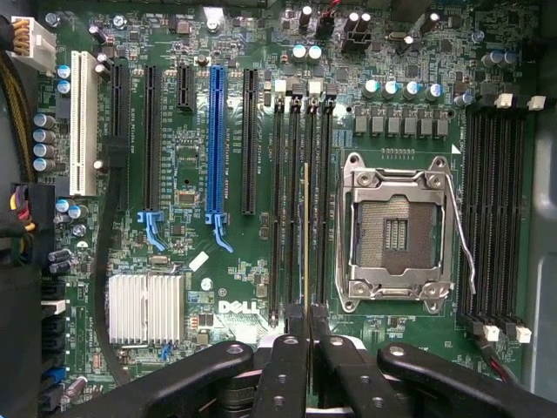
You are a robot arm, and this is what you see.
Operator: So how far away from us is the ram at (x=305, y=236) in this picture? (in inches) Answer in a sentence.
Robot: The ram at (x=305, y=236) is at a depth of 8.4 in.
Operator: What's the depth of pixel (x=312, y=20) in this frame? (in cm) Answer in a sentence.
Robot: Pixel (x=312, y=20) appears at a camera distance of 21.7 cm.
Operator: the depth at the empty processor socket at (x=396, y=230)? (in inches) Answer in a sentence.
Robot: Measured from the camera, the empty processor socket at (x=396, y=230) is 8.7 in away.
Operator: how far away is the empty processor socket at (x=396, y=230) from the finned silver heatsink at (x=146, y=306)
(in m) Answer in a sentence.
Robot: The Euclidean distance from the finned silver heatsink at (x=146, y=306) to the empty processor socket at (x=396, y=230) measures 0.166 m.
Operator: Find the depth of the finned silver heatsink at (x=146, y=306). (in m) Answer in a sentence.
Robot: The depth of the finned silver heatsink at (x=146, y=306) is 0.213 m.
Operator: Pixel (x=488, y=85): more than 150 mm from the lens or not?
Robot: Yes
